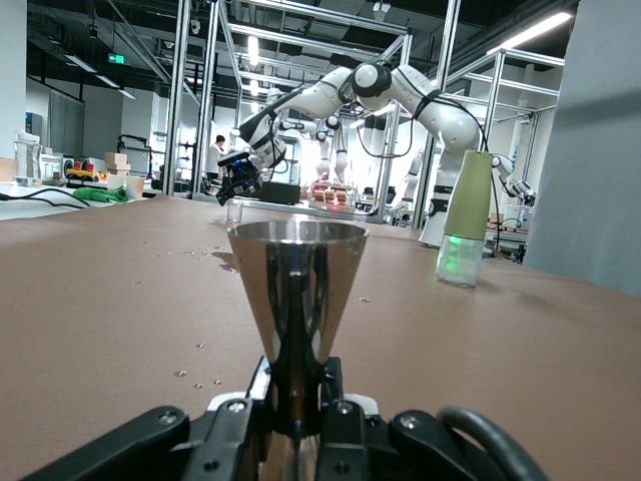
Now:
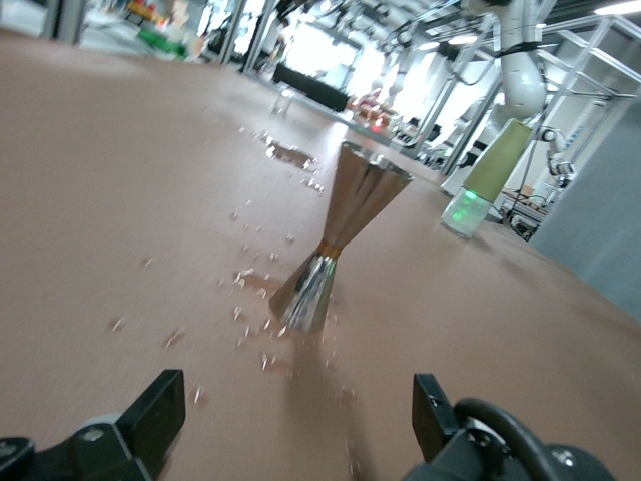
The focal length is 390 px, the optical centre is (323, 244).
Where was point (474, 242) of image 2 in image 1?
[481, 287]
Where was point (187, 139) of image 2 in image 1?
[118, 285]
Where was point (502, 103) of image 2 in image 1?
[444, 145]
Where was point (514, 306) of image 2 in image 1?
[570, 352]
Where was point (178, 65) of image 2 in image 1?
[116, 209]
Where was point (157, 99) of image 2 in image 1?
[84, 250]
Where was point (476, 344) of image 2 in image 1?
[572, 441]
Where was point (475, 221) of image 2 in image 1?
[473, 265]
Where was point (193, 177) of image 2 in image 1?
[121, 335]
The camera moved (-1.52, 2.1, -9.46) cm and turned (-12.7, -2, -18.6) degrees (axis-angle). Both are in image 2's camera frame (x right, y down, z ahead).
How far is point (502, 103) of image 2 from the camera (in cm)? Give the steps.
In image 1: (444, 145)
Lens distortion: small
Corrected for the turn = (444, 145) rotated by (12.7, 2, 18.6) degrees = (511, 97)
Disparity in x = 511 - 502 = 9 px, too small to triangulate
Depth by eye: about 114.5 cm
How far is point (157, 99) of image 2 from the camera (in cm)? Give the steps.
In image 1: (84, 250)
Lens distortion: small
Corrected for the turn = (84, 250) rotated by (12.7, 2, 18.6) degrees = (117, 88)
Disparity in x = 117 - 157 = -40 px
Pixels from centre = 117 - 323 = -206 px
Depth = (focal length * move right - pixels from centre * move ahead) / disparity = (390 * (-1.52) - (-206) * (-9.46)) / (-40) = (-592.8 - 1948.76) / (-40) = -2541.56 / (-40) = 63.5 cm
